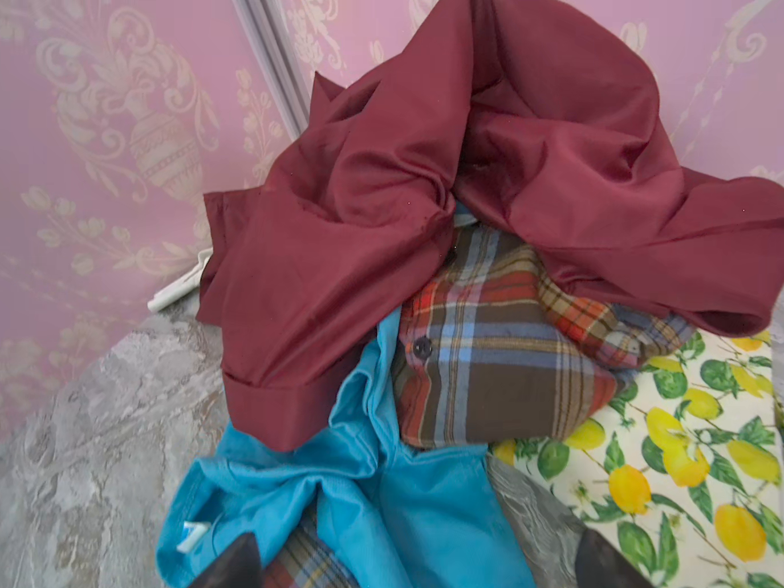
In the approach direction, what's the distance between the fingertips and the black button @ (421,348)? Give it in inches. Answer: 5.4 inches.
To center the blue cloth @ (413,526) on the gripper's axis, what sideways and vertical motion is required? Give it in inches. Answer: Right: 0.1 inches; down: 4.7 inches.
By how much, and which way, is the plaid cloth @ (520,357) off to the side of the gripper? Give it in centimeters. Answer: Right: 5.7 centimeters.
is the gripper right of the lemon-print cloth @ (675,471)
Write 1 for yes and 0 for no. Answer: 0
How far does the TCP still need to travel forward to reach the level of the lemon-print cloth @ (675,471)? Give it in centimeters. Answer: 9.2 centimeters.
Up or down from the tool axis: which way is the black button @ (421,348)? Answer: Down.
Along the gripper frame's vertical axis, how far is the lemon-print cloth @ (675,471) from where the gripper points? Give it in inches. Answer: Down: 2.7 inches.
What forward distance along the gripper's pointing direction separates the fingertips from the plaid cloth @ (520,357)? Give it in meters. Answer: 0.109 meters.
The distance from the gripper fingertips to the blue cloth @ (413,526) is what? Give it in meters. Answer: 0.157 meters.
